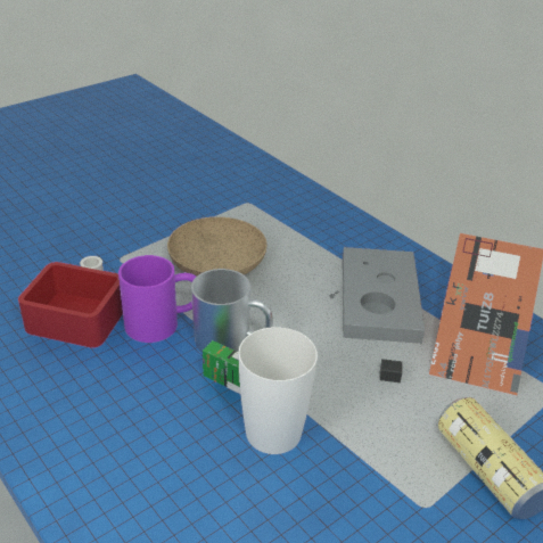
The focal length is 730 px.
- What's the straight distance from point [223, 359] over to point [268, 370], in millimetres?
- 67 mm
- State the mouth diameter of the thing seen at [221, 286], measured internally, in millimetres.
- 69 mm
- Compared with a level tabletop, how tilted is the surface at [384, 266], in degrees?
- 1 degree
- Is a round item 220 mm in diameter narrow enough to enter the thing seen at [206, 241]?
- no
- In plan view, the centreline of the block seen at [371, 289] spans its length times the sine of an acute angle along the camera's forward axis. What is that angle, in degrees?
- 86 degrees
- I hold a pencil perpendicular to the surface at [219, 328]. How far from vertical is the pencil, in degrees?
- 89 degrees
